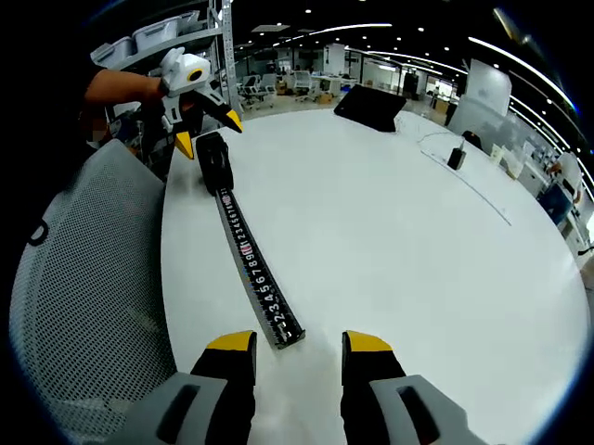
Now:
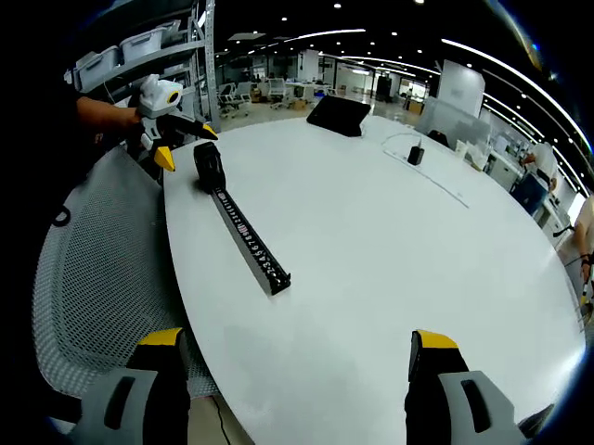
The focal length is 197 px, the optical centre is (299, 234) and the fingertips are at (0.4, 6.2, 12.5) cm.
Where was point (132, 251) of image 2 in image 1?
[119, 266]
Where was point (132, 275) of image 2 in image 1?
[119, 293]
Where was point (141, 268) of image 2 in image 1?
[130, 284]
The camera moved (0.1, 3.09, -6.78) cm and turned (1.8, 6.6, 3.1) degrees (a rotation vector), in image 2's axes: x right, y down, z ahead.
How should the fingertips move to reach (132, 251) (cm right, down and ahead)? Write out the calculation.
Same point in image 1: (119, 266)
Lens distortion: too large to triangulate
Estimated depth ~ 20.2 cm
Right of the camera ~ -23.4 cm
Down from the camera ~ 2.4 cm
From the fingertips = (right, down, depth) - fingertips = (-23.4, 2.4, 20.2) - (0.4, 6.2, 12.5) = (-23.8, -3.8, 7.7) cm
Between the fingers? no
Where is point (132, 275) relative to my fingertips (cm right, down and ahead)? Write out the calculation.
Same point in image 1: (119, 293)
Lens distortion: too large to triangulate
Estimated depth ~ 17.8 cm
Right of the camera ~ -21.0 cm
Down from the camera ~ 5.2 cm
From the fingertips = (right, down, depth) - fingertips = (-21.0, 5.2, 17.8) - (0.4, 6.2, 12.5) = (-21.4, -1.0, 5.3) cm
Between the fingers? no
